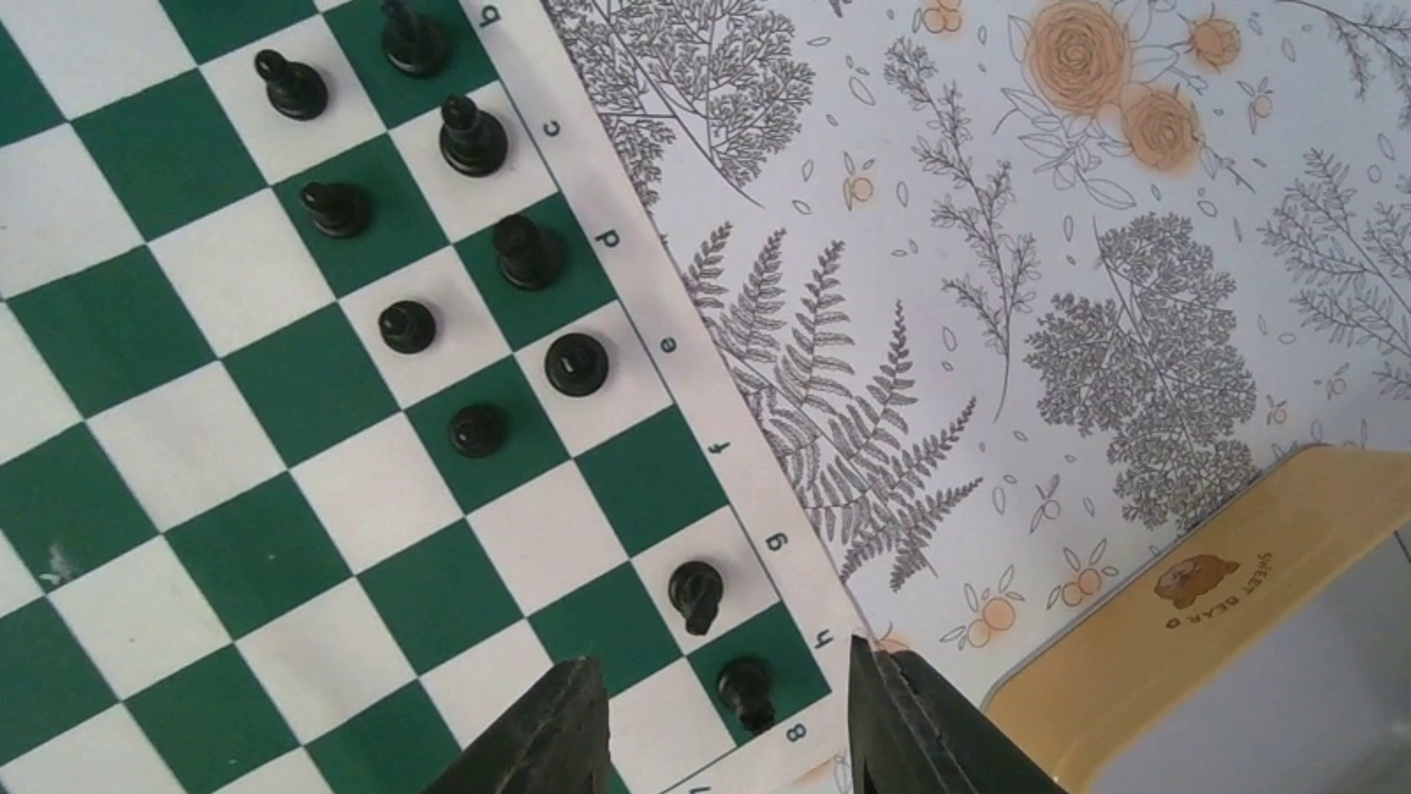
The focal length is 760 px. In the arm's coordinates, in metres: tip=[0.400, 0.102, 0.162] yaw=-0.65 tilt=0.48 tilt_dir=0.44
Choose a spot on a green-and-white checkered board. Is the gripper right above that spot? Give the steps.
Green-and-white checkered board: pixel (289, 588)
Going straight down, the gripper lands at: (643, 526)
Gap right in the image: about -0.107 m
Gap up in the image: about -0.015 m
Image right, in the arm's axes = (cos(yaw), sin(yaw)) = (cos(-0.65), sin(-0.65)) = (0.796, -0.605)
Image up, in the arm's axes = (-sin(yaw), cos(yaw)) = (0.605, 0.796)
Move = gap right * image right + gap up * image up = -0.107 * (0.796, -0.605) + (-0.015) * (0.605, 0.796) = (-0.094, 0.053) m
Target = tip + move = (0.400, 0.102) + (-0.094, 0.053) = (0.306, 0.155) m
Length of the move = sqrt((-0.094)^2 + 0.053^2) = 0.108 m
Lined up (within 0.02 m)? 0.108 >= 0.02, so no
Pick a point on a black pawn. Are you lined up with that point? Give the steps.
Black pawn: pixel (294, 83)
Going straight down, the gripper lands at: (643, 526)
Gap right in the image: about -0.096 m
Gap up in the image: about 0.128 m
Image right, in the arm's axes = (cos(yaw), sin(yaw)) = (cos(-0.65), sin(-0.65)) = (0.796, -0.605)
Image up, in the arm's axes = (-sin(yaw), cos(yaw)) = (0.605, 0.796)
Move = gap right * image right + gap up * image up = -0.096 * (0.796, -0.605) + 0.128 * (0.605, 0.796) = (0.001, 0.160) m
Target = tip + move = (0.400, 0.102) + (0.001, 0.160) = (0.401, 0.262) m
Length of the move = sqrt(0.001^2 + 0.160^2) = 0.160 m
Lined up (within 0.02 m)? 0.160 >= 0.02, so no
